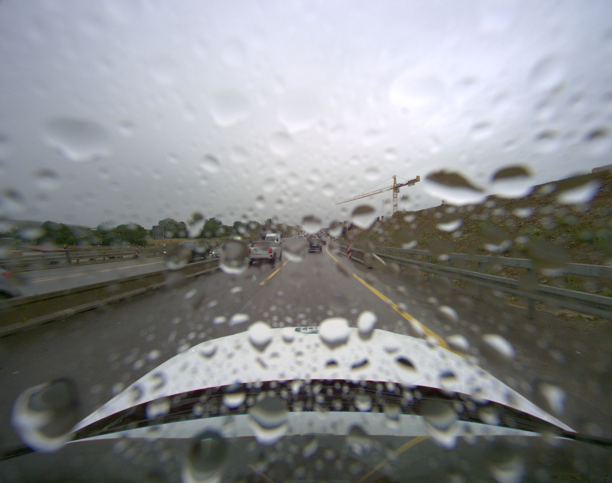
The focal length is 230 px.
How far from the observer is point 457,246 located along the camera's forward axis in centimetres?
1419

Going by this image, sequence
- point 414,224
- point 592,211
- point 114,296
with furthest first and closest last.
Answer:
point 414,224, point 592,211, point 114,296

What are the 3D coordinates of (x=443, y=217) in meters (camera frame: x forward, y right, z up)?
(21.59, 12.52, 2.13)

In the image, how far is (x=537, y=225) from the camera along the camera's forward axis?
11.2 meters

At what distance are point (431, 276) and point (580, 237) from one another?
16.8 ft

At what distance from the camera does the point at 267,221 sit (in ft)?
46.9

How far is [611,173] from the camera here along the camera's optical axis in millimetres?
11242

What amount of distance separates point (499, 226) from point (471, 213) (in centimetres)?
527

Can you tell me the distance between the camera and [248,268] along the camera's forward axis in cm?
1398

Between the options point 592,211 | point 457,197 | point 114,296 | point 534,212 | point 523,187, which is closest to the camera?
point 114,296

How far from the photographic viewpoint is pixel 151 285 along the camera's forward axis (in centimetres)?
736

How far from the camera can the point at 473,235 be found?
14441 millimetres

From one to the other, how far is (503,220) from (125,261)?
28106 mm

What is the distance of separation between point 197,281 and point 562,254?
13681 mm

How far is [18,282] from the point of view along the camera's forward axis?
4.72 meters

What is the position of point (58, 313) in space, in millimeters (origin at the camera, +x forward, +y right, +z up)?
(4668, -5127, -1469)

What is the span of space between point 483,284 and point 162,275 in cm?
953

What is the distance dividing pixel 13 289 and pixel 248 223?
9.90 meters

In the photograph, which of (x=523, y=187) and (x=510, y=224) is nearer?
(x=510, y=224)

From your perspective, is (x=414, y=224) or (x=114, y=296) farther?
(x=414, y=224)

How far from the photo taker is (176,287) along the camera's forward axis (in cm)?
787

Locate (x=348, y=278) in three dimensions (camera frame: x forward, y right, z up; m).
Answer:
(16.53, 2.74, -2.71)
